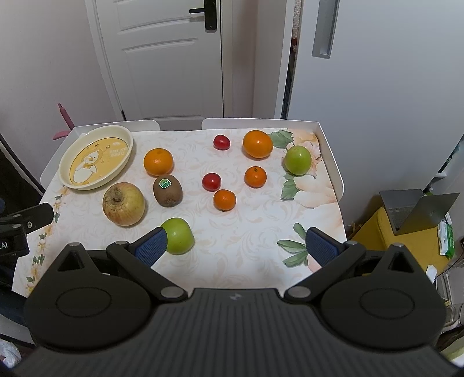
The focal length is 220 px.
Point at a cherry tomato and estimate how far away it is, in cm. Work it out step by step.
Position in the image: (211, 181)
Edge pixels: (210, 191), (213, 172)
Apparent span = sqrt((213 - 210)**2 + (191 - 172)**2) = 19 px
Real span ~ 3.2 cm
Depth = focal length * real span / apparent span = 220 * 3.2 / 19 = 37.1 cm
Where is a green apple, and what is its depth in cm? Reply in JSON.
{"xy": [181, 240], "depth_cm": 28.1}
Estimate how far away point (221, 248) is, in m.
0.313
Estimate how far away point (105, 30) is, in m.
0.904
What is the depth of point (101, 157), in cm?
43.2
